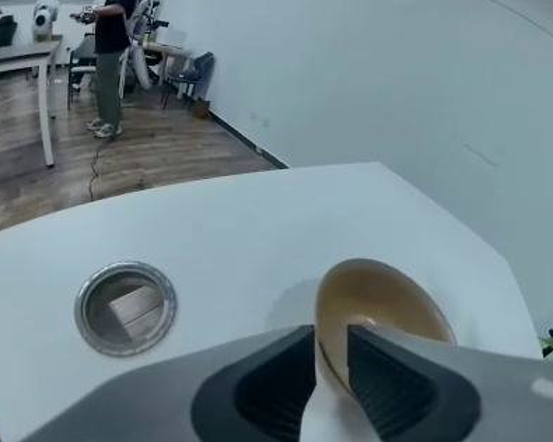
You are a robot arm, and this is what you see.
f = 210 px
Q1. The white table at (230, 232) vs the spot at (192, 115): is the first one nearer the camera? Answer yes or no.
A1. yes

